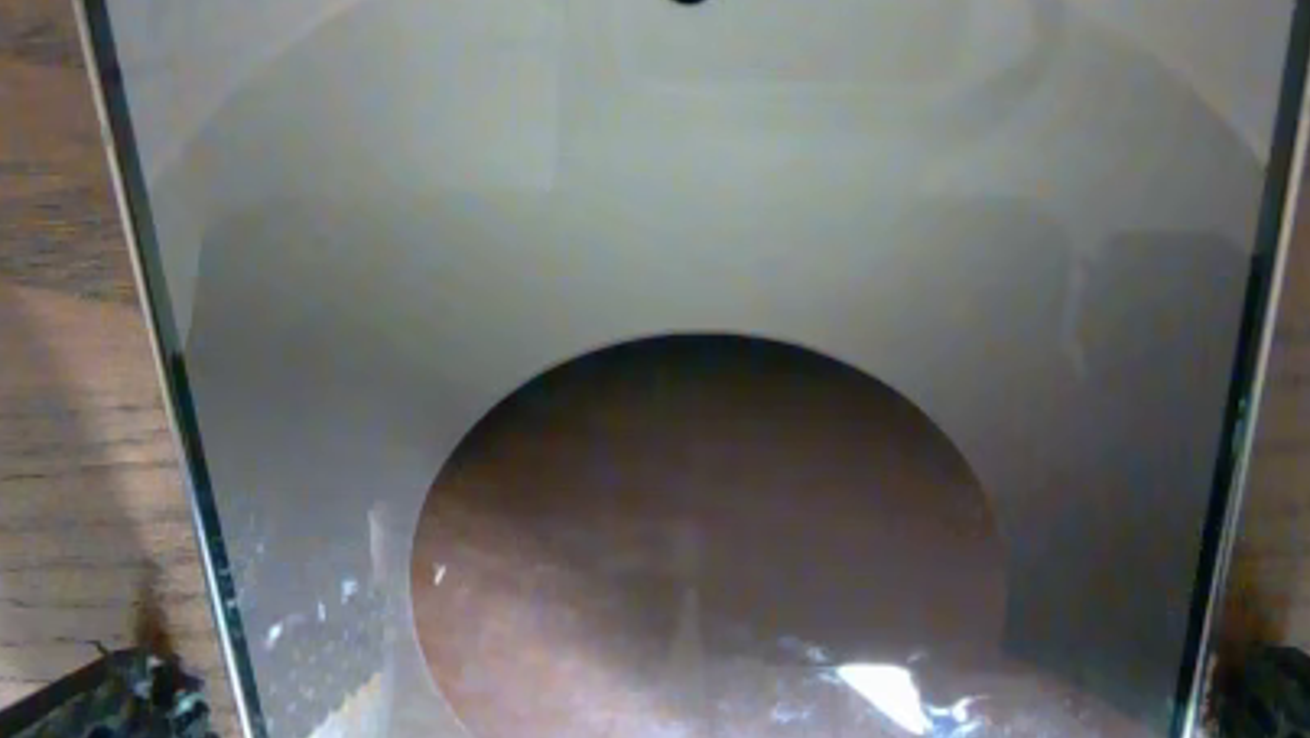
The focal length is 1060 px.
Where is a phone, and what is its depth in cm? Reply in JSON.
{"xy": [707, 212], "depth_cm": 7.8}
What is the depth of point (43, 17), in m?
0.073
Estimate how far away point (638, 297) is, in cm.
8.1
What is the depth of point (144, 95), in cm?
7.5
